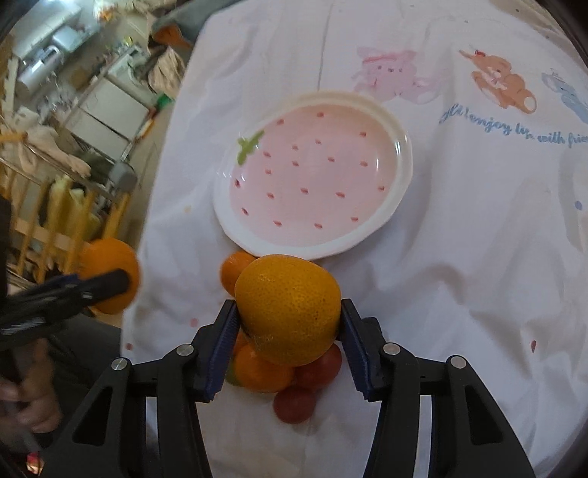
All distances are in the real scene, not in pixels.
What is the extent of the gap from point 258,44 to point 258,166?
1.094 feet

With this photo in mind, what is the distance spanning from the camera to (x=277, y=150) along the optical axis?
0.257m

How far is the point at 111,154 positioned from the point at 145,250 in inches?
89.17

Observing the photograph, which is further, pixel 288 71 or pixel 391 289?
pixel 288 71

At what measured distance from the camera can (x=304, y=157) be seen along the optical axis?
242 millimetres

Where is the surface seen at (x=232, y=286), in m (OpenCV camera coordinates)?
(-0.050, 0.039, 0.184)

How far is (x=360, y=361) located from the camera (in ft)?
0.246

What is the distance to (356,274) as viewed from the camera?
17.5 centimetres

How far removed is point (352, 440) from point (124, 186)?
1.932 metres

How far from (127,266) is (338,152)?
223 mm

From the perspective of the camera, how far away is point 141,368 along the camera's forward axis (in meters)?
0.062

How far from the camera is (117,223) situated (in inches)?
42.53

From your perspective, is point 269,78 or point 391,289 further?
point 269,78

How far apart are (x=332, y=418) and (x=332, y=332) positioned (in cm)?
8.7

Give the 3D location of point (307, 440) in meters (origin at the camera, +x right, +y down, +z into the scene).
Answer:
(0.011, 0.146, 0.124)

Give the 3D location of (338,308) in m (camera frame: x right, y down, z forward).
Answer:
(0.021, 0.033, 0.107)

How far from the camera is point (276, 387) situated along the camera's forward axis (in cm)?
12.4

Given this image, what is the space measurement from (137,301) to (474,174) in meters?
0.385

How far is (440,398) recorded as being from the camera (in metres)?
0.055

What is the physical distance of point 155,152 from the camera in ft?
4.966

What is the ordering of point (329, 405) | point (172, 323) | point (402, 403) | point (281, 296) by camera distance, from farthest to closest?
1. point (172, 323)
2. point (329, 405)
3. point (281, 296)
4. point (402, 403)

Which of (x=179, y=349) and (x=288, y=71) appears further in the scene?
(x=288, y=71)

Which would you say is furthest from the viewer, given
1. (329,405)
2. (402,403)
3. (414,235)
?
(414,235)
